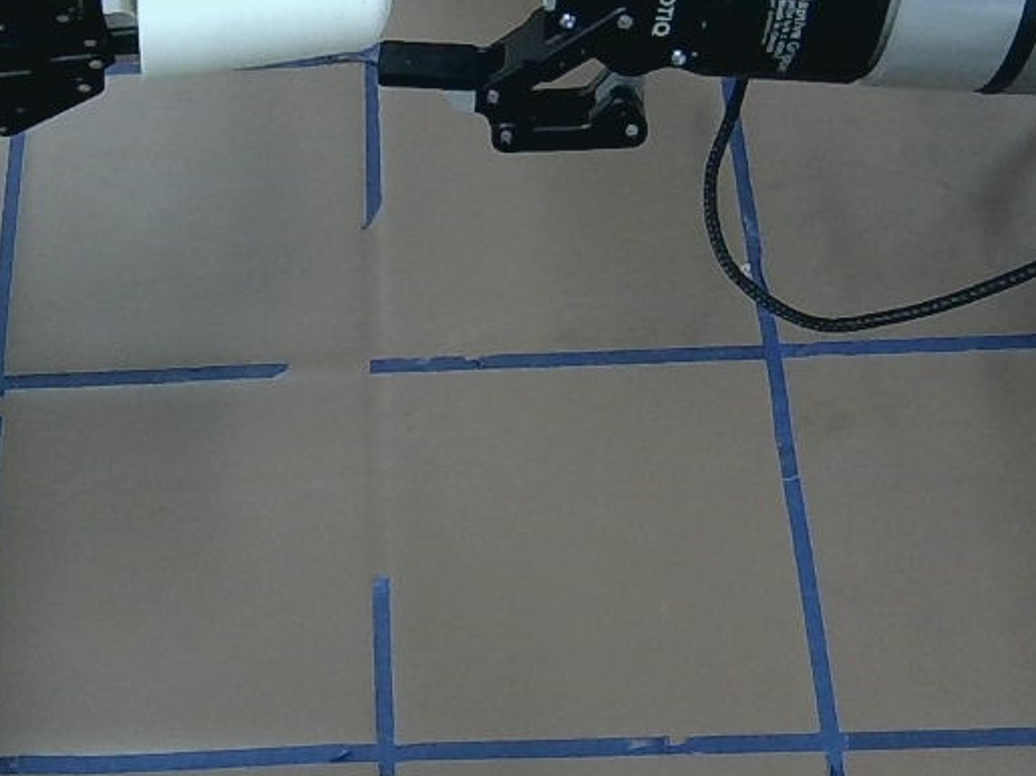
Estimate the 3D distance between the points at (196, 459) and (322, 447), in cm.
7.9
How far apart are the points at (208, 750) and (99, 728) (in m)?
0.064
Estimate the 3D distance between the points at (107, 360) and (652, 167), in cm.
38.2
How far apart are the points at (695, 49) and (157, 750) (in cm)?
49.8
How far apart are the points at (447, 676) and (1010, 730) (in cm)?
30.9
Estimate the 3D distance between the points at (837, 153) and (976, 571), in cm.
29.2
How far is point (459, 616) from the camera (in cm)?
81.6
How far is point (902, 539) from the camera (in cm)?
82.4
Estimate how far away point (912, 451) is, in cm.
83.8
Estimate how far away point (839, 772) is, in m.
0.769
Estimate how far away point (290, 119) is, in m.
0.961
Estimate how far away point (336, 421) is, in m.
0.869
